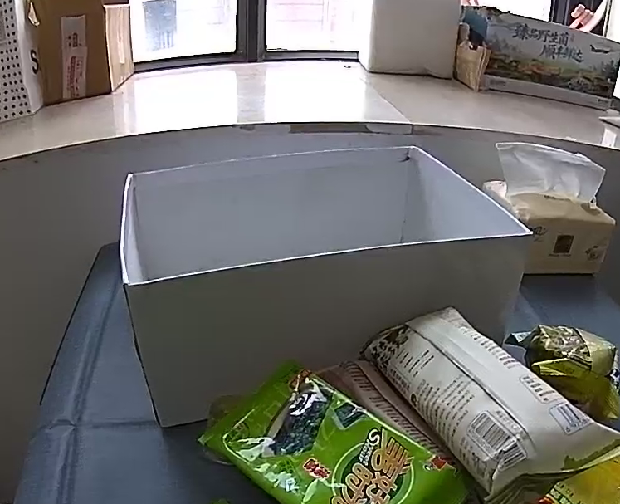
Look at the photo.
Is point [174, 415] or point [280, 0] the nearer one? Point [174, 415].
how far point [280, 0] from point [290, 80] 33.5 cm.
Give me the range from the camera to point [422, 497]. 22.0 cm.
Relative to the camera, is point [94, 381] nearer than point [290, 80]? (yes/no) Yes.
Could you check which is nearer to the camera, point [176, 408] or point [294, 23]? Point [176, 408].
